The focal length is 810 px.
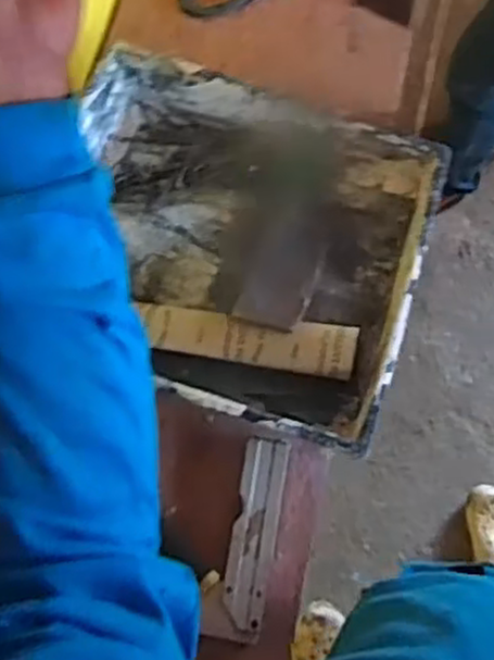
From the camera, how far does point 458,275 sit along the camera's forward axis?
4.963 ft

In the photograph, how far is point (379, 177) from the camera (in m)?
0.74

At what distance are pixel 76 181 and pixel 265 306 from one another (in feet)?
1.17

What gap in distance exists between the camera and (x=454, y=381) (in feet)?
4.71

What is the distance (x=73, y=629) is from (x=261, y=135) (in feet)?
1.74

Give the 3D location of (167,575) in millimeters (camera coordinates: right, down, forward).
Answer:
(-33, 100, 359)

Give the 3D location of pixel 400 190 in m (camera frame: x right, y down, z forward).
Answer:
(0.143, -0.131, 0.737)

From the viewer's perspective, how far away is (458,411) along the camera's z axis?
1.42 meters

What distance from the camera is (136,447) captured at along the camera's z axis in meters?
0.35

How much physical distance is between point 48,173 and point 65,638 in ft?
0.56

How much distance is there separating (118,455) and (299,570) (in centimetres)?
37.6

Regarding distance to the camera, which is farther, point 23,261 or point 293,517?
point 293,517

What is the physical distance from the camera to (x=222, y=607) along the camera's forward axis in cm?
65.6

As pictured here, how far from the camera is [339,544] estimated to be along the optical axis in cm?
135.9

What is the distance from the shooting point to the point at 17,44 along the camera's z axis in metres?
0.29

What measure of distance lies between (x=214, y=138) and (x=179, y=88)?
58 millimetres

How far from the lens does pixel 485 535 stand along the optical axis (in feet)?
4.29

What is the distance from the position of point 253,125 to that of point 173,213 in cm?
11.9

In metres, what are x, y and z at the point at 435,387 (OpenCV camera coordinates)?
(0.331, 0.092, 1.430)
